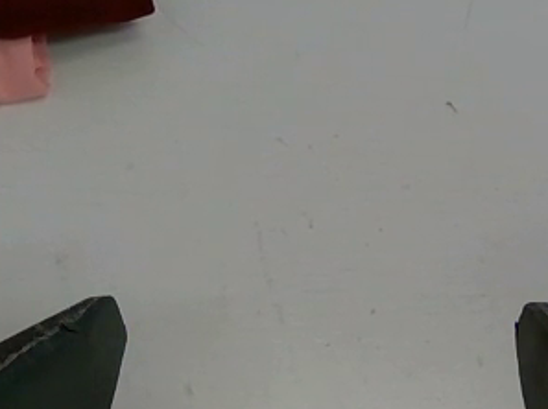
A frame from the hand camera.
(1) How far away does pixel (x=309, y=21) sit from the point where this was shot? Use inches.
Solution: 19.9 inches
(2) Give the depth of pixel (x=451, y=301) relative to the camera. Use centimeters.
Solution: 42.3 centimeters
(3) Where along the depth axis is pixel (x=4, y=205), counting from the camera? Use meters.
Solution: 0.408 meters
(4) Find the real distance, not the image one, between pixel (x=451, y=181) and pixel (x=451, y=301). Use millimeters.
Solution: 83 millimeters
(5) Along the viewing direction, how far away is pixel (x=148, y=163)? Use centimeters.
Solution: 43.5 centimeters
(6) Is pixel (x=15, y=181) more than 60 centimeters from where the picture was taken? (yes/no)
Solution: No
